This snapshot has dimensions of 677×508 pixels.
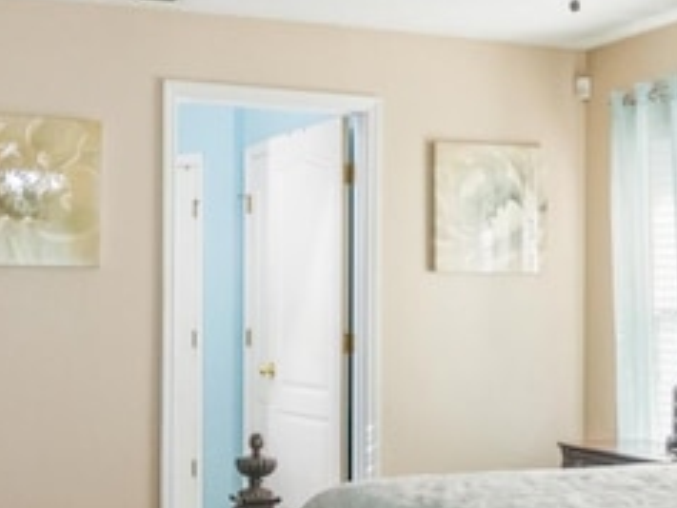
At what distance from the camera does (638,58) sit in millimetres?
5617

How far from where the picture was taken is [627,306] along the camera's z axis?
5.45m

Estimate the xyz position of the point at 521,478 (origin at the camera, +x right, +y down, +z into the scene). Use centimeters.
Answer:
(47, 58, 338)

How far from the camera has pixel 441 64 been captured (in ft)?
18.8

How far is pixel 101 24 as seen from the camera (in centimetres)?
516

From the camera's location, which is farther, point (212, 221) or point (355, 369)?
point (212, 221)

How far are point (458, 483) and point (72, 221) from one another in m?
2.33

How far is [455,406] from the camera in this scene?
18.8 feet

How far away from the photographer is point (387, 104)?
564cm

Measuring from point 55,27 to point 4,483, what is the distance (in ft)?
5.70

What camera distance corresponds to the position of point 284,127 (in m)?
6.81

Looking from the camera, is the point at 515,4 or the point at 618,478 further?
the point at 515,4

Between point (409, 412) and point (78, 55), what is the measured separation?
2008 millimetres

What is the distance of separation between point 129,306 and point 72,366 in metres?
0.32

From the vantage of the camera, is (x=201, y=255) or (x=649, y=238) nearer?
(x=649, y=238)

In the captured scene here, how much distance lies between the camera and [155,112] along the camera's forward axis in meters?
5.23

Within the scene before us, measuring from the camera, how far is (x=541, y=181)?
5876 millimetres

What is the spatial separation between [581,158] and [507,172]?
0.40 metres

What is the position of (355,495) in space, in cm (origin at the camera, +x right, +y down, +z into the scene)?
(4, 59, 324)

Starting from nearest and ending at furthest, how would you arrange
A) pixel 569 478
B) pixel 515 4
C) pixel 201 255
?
pixel 569 478, pixel 515 4, pixel 201 255

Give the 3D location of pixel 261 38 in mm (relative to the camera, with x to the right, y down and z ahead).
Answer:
(-312, -876, 5419)

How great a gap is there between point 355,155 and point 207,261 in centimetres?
174

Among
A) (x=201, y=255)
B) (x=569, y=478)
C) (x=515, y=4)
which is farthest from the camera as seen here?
(x=201, y=255)
